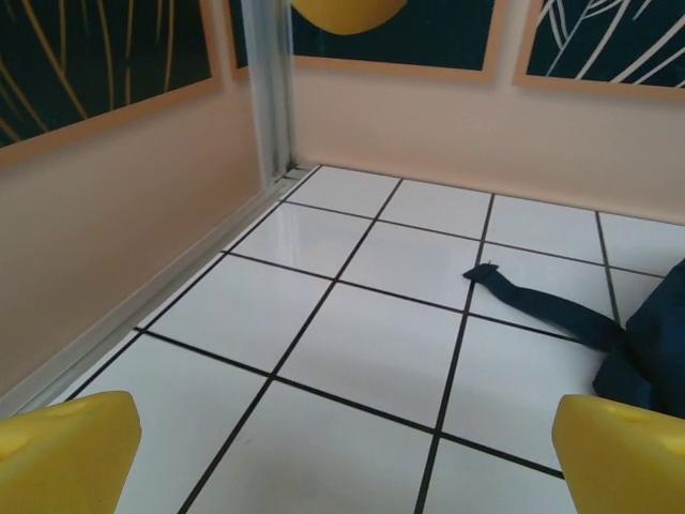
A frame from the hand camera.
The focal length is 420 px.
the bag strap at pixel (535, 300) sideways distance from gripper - right 137 mm
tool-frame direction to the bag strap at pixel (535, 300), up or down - down
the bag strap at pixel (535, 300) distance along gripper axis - 189 mm
